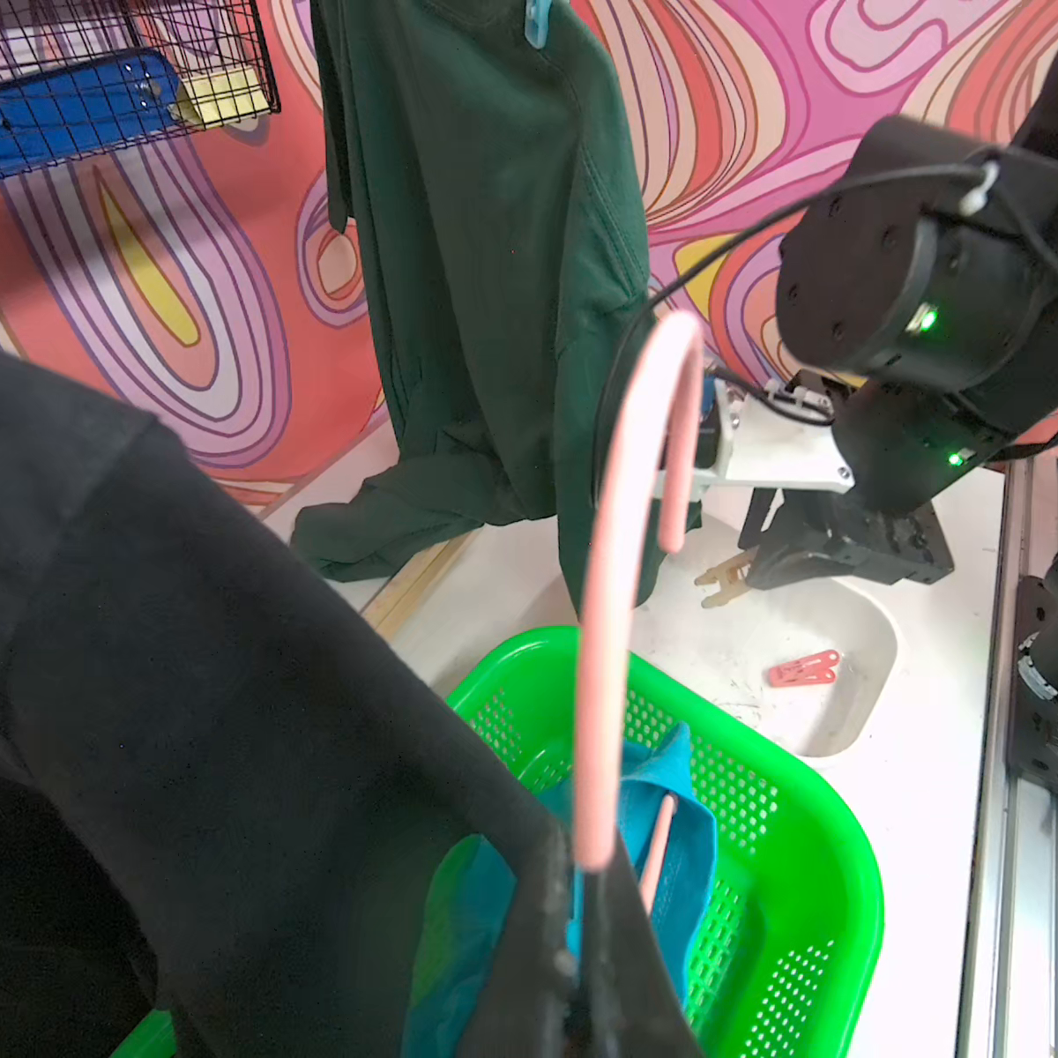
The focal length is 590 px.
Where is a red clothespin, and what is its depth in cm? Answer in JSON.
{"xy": [802, 668], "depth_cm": 48.8}
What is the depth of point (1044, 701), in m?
0.461
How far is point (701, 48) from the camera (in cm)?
62.0
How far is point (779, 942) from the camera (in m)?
0.358
